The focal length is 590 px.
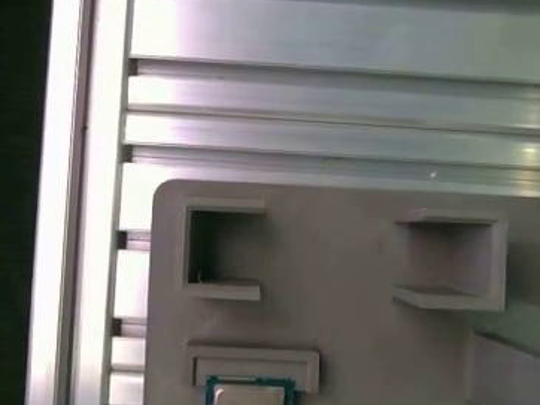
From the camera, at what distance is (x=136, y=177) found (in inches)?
10.60

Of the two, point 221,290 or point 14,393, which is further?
point 14,393

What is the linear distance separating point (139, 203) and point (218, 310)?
0.061 meters

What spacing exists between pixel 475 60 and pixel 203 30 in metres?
0.127

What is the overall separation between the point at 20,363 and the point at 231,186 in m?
0.981

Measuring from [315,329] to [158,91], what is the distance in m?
0.130

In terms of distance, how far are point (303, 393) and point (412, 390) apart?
0.049 m

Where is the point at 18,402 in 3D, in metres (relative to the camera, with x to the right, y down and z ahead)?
(-0.476, 0.379, 1.072)

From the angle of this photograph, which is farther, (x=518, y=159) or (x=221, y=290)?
(x=518, y=159)

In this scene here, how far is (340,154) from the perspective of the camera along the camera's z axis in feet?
0.909

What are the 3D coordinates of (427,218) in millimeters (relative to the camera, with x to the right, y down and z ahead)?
(62, 7, 239)

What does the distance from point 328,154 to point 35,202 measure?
94.4 cm

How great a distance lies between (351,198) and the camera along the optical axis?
26.9cm

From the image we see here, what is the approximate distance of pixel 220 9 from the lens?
27.5cm

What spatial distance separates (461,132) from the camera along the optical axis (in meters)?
0.281

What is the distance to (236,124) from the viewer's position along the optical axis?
274 mm

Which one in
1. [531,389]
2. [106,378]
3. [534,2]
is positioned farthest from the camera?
[534,2]

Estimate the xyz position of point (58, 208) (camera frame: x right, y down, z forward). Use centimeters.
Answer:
(-9.7, 0.3, 26.5)

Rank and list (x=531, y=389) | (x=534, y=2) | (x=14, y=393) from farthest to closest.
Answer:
(x=14, y=393)
(x=534, y=2)
(x=531, y=389)

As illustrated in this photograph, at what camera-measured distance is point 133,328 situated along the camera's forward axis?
26.7 cm

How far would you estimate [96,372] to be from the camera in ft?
0.867

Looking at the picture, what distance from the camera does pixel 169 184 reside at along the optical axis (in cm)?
26.6

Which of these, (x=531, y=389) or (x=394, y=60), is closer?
(x=531, y=389)
